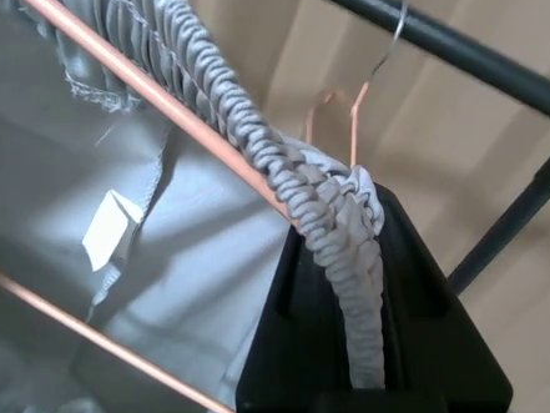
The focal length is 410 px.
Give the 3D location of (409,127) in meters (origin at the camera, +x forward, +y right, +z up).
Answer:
(0.582, 0.201, 0.116)

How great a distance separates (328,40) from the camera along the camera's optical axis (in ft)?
1.841

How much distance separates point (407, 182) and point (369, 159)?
0.071 m

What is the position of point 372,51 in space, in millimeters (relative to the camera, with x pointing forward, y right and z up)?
(546, 135, 213)

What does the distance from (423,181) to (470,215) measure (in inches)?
3.67

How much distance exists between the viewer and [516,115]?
51.4cm

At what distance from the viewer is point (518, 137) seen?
0.527 metres

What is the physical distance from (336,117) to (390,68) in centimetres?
10.9

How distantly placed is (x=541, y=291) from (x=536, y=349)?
0.410ft

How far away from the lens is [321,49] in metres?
0.571

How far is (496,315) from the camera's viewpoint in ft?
2.205

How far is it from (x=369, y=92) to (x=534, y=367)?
58.3cm

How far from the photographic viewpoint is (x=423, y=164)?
1.967 feet

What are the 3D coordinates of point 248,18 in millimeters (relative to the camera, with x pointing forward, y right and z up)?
(580, -35, 267)

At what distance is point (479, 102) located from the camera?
524 millimetres

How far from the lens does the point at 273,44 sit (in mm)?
593

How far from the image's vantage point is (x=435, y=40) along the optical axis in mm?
230

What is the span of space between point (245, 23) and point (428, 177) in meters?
0.355
